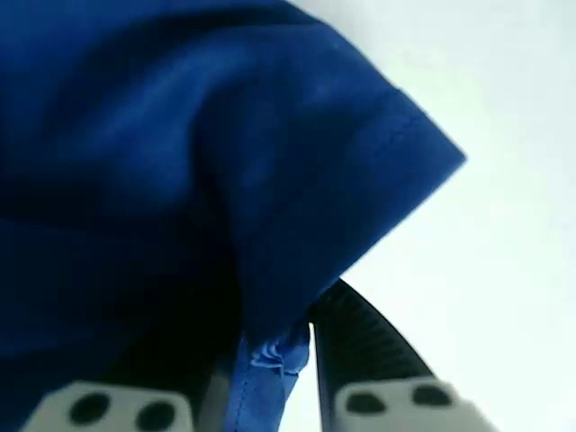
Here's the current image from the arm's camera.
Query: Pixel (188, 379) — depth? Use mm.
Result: Looks like 83 millimetres.
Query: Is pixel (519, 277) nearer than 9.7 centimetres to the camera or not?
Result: No
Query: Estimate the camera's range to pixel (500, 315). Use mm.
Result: About 203 millimetres.
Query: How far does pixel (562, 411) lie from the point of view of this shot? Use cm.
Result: 25.4 centimetres or so.
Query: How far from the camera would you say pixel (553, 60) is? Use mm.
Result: Pixel (553, 60) sits about 190 millimetres away.
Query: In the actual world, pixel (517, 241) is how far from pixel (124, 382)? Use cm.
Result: Roughly 18.7 centimetres.
